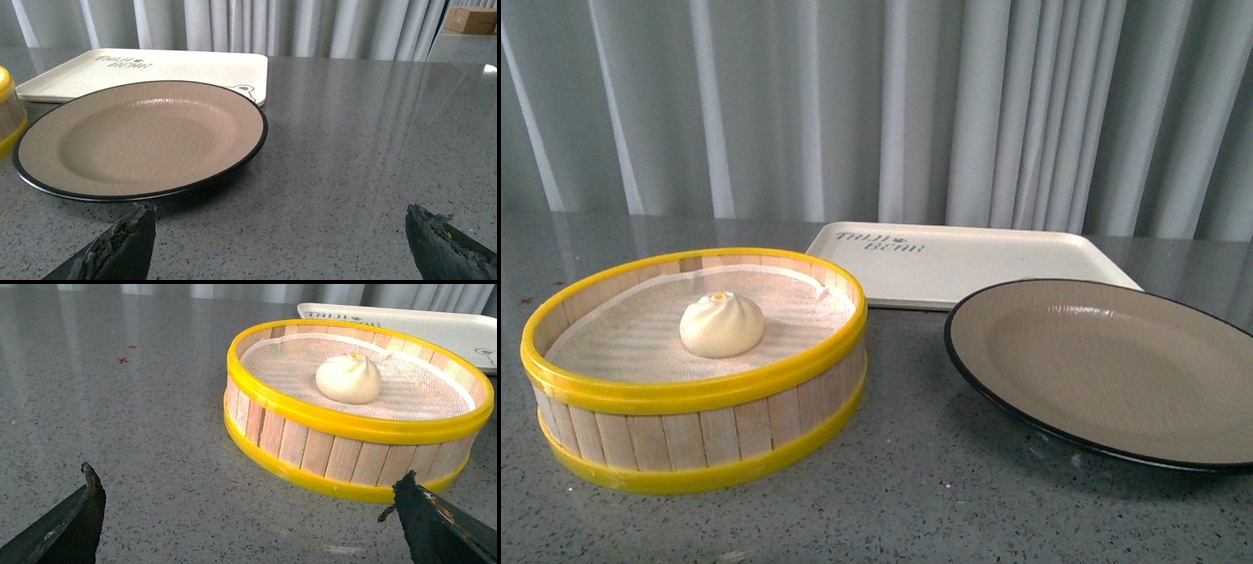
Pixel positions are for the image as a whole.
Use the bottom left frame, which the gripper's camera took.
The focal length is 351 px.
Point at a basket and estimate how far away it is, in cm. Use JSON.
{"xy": [358, 430], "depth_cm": 21.8}
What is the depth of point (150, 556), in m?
0.201
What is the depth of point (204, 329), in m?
0.564
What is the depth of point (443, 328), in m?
0.636
